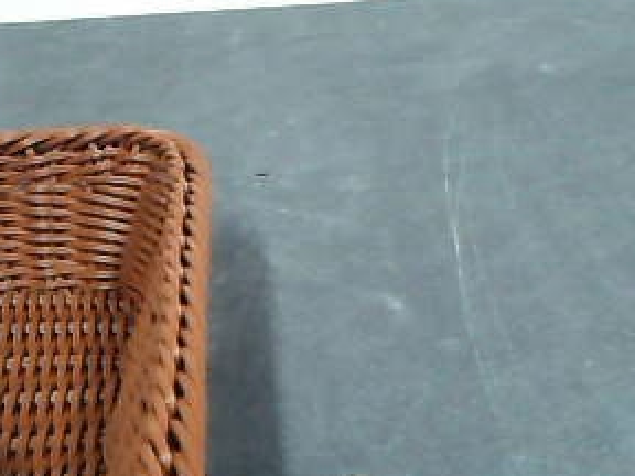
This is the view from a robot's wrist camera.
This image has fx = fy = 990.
> Find the depth of pixel 106,153. Report lengths in mm.
373 millimeters
> How much farther from the camera is pixel 106,137 than pixel 276,439? Report lengths in mm.
54 millimeters
> Who is nearer to the camera, pixel 292,263 or pixel 283,417?
pixel 283,417
> From the camera's point of view, is pixel 373,51 more than 2000 millimeters away? (Y/N)
N
> From pixel 283,417, how far is pixel 122,29? Report lengths in mm.
437 millimeters
